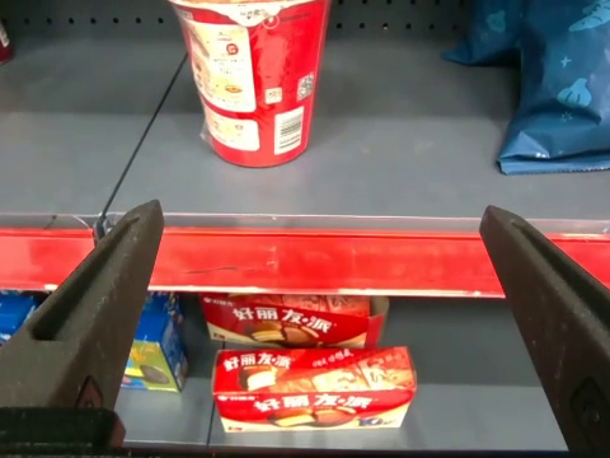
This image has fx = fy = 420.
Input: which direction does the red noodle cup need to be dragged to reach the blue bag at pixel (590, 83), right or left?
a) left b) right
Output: b
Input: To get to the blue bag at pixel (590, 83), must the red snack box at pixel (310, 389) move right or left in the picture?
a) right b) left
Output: a
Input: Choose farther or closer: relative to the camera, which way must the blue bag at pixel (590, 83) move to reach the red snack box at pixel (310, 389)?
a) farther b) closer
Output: a
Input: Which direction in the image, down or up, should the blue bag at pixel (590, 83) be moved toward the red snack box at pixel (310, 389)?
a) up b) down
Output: b
